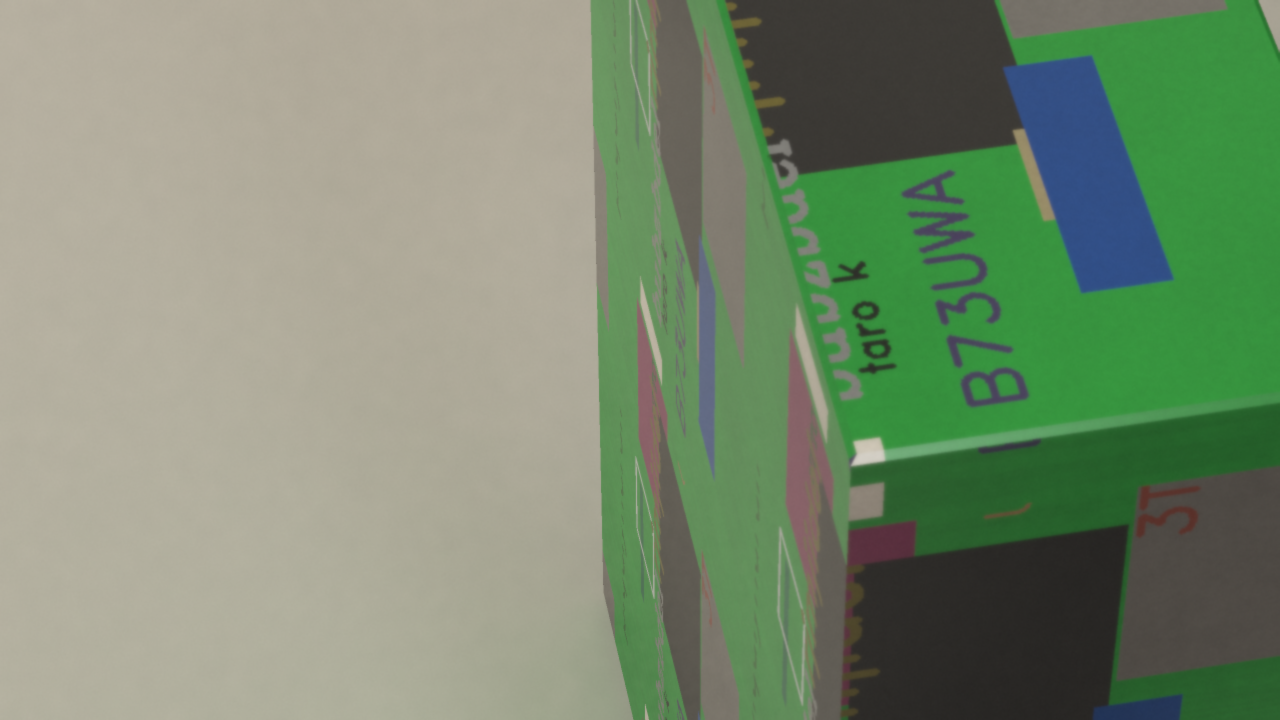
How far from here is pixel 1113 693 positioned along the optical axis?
0.50 m

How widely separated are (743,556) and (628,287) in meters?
0.09

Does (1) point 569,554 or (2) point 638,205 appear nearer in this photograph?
(2) point 638,205

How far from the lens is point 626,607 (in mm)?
686

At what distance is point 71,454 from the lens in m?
0.74

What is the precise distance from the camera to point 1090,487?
18.44 inches

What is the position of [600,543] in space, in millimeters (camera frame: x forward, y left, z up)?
(724, 6, -29)

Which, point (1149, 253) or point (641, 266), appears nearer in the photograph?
point (1149, 253)

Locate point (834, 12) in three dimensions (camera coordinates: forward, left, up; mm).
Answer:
(502, -22, 39)

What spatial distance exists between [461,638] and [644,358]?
10.7 cm

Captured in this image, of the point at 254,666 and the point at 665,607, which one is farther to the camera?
the point at 254,666

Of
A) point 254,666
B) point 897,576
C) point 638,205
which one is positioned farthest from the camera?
point 254,666

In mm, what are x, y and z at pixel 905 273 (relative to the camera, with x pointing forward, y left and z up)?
(476, -28, 9)

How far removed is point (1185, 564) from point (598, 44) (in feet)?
0.54

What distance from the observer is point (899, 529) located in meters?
0.47

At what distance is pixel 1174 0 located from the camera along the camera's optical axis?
50.3 centimetres

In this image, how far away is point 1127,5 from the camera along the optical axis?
0.50 m

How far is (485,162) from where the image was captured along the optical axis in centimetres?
78.2

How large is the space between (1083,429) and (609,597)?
25.4 centimetres

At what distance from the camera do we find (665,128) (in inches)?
22.16

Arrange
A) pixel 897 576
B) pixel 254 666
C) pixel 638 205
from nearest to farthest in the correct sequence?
pixel 897 576 < pixel 638 205 < pixel 254 666

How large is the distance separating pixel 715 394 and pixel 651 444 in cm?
7.3

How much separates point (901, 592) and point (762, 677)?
7.4cm
